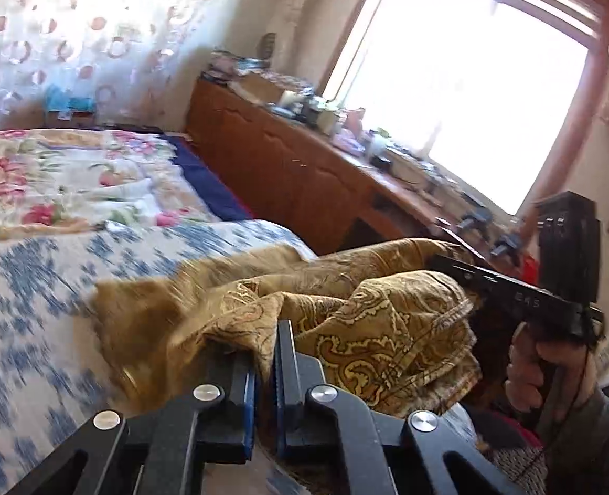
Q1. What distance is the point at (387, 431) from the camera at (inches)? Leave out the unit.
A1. 2.8

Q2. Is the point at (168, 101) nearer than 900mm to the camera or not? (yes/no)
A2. No.

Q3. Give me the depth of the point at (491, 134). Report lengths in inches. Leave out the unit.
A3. 55.7

